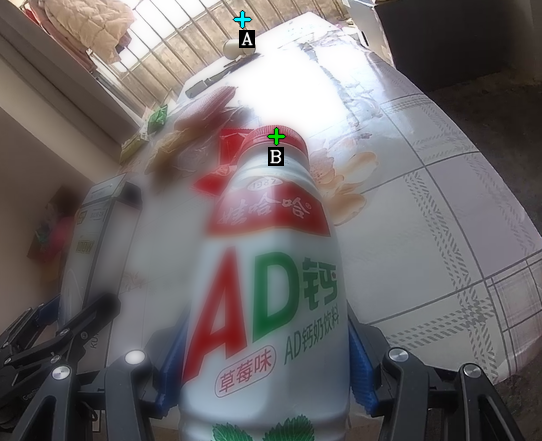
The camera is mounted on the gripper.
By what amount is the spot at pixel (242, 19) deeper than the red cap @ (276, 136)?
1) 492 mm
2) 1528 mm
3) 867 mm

2

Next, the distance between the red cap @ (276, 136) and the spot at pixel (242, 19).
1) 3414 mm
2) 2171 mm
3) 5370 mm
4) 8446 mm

2

